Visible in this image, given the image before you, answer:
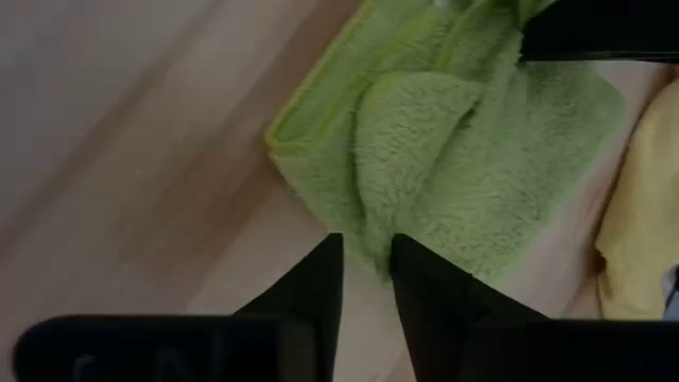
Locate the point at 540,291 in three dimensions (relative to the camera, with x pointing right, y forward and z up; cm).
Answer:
(13.5, 23.2, -6.6)

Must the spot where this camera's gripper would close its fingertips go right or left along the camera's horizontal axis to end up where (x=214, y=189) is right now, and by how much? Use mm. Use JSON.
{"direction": "left", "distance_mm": 51}

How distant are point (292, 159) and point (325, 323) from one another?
56 millimetres

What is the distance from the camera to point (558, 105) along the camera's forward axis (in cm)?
16.7

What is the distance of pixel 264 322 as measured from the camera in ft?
0.116

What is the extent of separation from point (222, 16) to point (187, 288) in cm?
8.5

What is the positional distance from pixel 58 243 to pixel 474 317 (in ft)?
0.346

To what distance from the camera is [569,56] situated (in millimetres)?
139

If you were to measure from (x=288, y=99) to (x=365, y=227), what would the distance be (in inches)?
2.05

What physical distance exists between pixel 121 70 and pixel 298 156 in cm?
5.4

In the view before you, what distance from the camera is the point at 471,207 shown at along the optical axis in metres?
0.150

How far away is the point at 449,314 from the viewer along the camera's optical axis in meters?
0.070

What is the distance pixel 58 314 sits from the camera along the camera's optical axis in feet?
0.313

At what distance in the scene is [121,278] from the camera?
0.102m

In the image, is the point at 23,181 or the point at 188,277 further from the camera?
the point at 188,277

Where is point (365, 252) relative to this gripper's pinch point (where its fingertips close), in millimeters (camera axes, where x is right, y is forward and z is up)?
(-1, 18, -2)

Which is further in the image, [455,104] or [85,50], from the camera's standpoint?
[455,104]

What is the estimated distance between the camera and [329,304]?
79mm

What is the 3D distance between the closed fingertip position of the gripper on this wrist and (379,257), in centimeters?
0.7

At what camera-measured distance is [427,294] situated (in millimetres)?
82

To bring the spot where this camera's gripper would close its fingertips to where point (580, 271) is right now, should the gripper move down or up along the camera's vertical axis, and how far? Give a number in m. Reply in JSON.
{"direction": "down", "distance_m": 0.038}

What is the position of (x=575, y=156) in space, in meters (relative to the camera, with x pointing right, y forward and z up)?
(0.123, 0.179, 0.020)

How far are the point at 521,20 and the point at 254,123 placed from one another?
0.394 feet

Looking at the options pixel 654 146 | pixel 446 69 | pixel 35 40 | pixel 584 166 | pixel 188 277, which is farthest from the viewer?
pixel 654 146

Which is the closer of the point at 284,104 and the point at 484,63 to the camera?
the point at 284,104

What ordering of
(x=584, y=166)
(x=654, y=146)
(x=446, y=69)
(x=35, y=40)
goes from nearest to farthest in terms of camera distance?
(x=35, y=40)
(x=446, y=69)
(x=584, y=166)
(x=654, y=146)

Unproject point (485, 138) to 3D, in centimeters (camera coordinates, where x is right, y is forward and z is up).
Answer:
(6.2, 14.7, 2.4)
